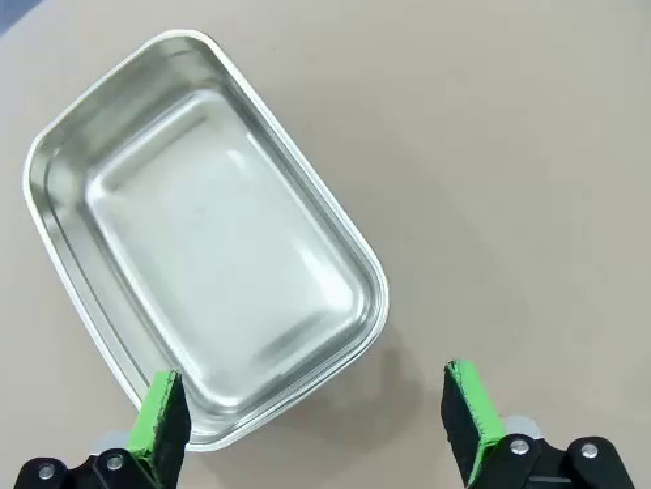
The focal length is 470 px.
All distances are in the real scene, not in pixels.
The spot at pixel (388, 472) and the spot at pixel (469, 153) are 0.18 metres apart.
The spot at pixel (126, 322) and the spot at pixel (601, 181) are 0.29 metres apart.
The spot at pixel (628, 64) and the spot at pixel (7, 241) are 0.43 metres apart.
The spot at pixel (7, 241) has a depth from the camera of 0.27 metres.
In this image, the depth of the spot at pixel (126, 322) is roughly 0.26 metres.
